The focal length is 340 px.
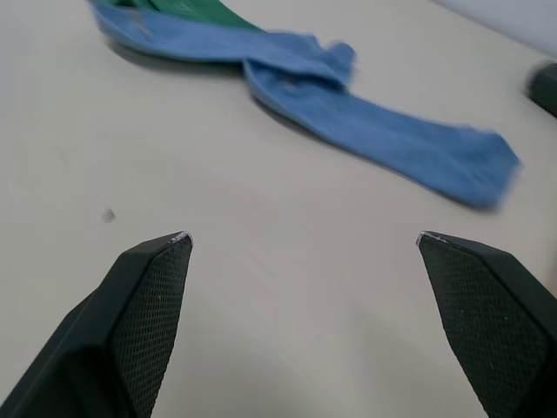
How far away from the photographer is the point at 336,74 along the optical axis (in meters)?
0.282

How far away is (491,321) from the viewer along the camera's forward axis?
0.069 meters

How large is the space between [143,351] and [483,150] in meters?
0.294

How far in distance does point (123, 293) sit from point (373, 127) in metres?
0.240

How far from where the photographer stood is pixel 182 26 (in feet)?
0.953

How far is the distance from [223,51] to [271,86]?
49 mm

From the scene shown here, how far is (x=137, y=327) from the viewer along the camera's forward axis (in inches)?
2.52

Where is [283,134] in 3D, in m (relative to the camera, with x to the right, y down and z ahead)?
(0.004, -0.052, 0.242)

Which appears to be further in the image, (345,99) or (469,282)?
(345,99)

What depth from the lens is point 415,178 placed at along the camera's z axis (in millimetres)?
243

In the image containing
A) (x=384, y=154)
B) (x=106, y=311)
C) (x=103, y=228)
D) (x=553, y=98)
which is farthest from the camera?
(x=553, y=98)

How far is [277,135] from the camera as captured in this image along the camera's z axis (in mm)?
240

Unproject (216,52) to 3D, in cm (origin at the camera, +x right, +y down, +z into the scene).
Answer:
(-4.9, -12.2, 26.7)

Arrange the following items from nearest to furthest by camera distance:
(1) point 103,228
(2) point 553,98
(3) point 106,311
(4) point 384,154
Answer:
(3) point 106,311 < (1) point 103,228 < (4) point 384,154 < (2) point 553,98

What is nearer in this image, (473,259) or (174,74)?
(473,259)

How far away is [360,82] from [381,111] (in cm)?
5.9

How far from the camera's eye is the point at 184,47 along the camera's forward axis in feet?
0.877

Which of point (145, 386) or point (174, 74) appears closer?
point (145, 386)

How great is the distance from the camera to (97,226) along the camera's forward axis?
0.158 metres

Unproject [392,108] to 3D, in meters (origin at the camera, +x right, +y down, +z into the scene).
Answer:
(0.103, -0.090, 0.306)

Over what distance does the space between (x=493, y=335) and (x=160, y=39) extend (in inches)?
11.37

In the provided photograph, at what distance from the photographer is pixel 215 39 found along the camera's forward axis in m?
0.286

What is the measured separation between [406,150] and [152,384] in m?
0.238
